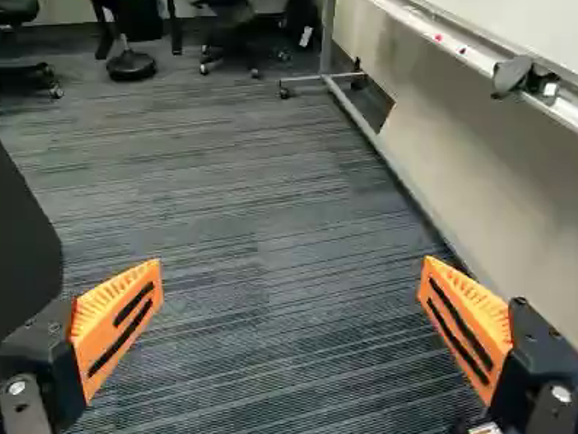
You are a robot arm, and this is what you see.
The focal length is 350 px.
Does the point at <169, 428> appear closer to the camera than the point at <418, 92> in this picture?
yes
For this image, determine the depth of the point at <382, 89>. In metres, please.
around 1.97 metres
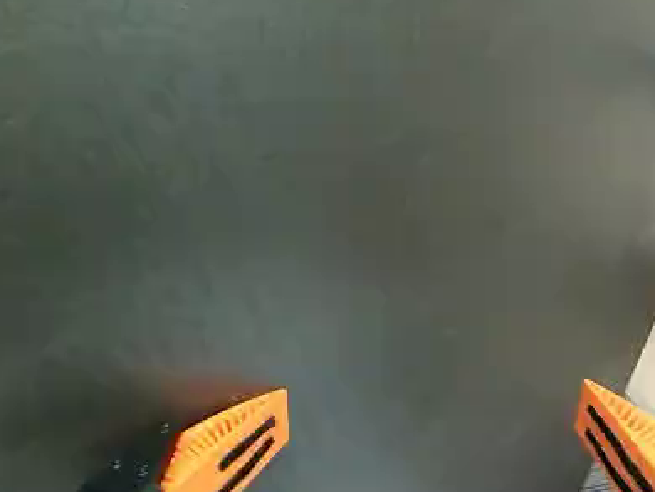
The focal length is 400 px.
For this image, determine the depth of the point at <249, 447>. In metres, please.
around 0.16 metres
